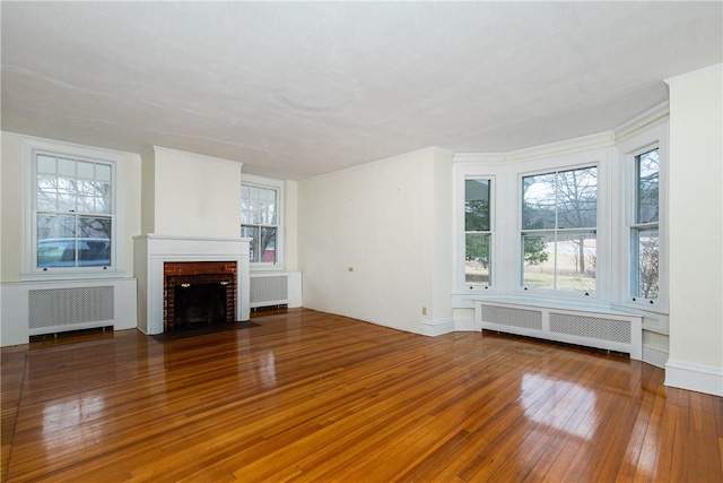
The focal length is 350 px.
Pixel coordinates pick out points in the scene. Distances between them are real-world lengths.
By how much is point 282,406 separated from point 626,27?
3.55 m

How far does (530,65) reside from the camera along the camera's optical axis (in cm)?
277

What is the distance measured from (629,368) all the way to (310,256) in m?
5.18

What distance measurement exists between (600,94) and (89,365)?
5647mm

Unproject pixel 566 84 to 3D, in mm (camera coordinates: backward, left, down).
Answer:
(-3082, -1809, -1385)

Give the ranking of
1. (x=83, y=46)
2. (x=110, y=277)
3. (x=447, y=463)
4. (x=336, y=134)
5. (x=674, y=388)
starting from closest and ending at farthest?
(x=447, y=463)
(x=83, y=46)
(x=674, y=388)
(x=336, y=134)
(x=110, y=277)

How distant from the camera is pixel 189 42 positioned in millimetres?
2455

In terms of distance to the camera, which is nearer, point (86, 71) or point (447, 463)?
point (447, 463)

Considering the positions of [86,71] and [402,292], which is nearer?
[86,71]

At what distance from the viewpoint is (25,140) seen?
4.50 metres

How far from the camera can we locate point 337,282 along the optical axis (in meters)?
6.38

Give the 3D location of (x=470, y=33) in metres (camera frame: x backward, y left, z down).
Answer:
(-2.36, -0.74, -1.40)

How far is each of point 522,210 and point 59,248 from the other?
6.57 m

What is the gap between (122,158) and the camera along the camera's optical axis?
5238mm

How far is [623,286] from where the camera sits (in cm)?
415

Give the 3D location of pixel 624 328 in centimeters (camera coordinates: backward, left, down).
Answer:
(-390, -293, 97)

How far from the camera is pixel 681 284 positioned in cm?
298

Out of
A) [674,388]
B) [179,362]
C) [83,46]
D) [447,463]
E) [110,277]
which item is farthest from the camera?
[110,277]

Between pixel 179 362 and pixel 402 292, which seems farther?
pixel 402 292

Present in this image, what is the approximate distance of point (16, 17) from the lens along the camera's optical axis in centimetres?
221

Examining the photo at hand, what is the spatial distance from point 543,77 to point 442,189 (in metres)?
2.23

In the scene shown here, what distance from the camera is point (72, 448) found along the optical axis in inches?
82.2

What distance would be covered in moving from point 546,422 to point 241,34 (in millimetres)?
3380
